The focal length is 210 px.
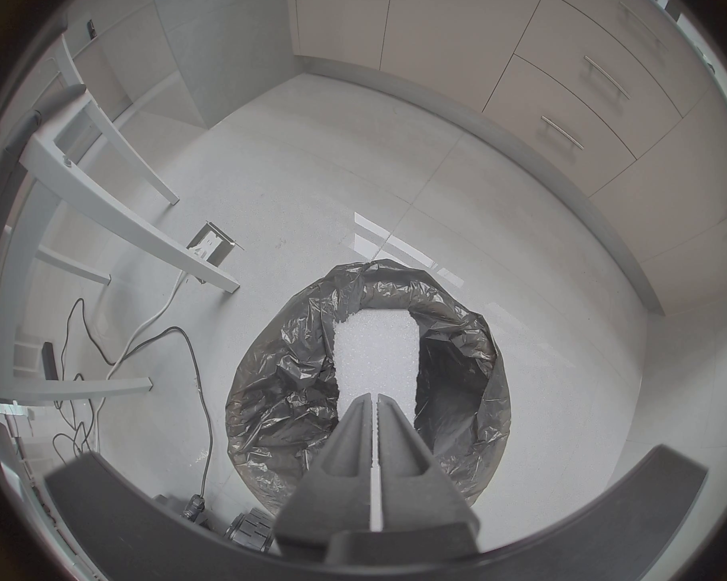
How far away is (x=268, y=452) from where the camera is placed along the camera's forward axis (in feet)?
0.434

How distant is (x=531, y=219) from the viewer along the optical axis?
1.638 ft

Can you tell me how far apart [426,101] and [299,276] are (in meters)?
0.744

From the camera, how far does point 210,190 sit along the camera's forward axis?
457 millimetres

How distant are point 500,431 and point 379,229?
41.3 centimetres

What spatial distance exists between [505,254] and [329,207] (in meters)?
0.453

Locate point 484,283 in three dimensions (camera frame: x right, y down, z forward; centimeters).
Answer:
(27.8, -1.5, 43.4)

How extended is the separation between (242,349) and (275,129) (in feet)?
2.125

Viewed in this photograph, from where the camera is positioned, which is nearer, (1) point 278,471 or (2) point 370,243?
(1) point 278,471

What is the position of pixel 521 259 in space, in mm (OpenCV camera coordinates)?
(417, -83, 460)

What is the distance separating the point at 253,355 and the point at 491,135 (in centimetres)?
87.1

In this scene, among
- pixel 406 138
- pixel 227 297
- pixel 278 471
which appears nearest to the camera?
pixel 278 471

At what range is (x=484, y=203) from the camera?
49.5cm

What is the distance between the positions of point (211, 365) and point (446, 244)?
1.873 ft

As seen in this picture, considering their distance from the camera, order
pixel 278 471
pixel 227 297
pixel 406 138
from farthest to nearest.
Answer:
pixel 406 138 > pixel 227 297 > pixel 278 471

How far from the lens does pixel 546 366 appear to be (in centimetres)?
39.1

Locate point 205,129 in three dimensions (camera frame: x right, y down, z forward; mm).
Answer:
(-579, -580, 517)

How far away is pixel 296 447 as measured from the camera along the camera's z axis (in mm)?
148

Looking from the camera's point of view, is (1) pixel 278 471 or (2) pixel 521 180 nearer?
(1) pixel 278 471

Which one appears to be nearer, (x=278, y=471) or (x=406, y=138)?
(x=278, y=471)

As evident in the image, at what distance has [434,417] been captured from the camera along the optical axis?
192 mm

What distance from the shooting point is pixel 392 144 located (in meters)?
0.529

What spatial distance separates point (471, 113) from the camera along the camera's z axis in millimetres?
499
